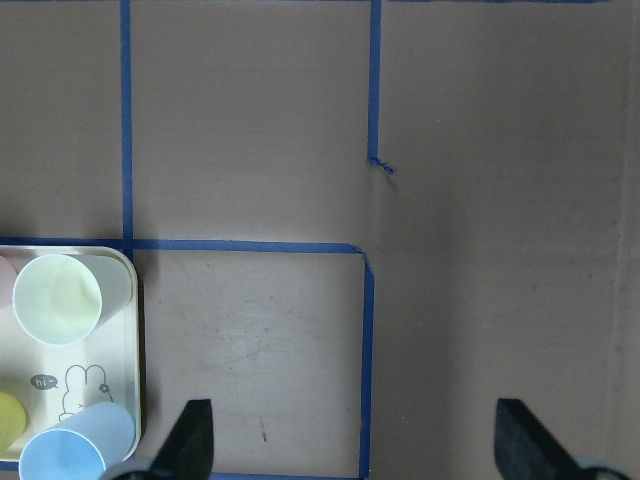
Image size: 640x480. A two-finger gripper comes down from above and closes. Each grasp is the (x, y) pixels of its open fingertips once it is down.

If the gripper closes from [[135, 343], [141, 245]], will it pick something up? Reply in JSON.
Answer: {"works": false, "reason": "misses"}

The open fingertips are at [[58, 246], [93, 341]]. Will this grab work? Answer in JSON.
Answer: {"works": true}

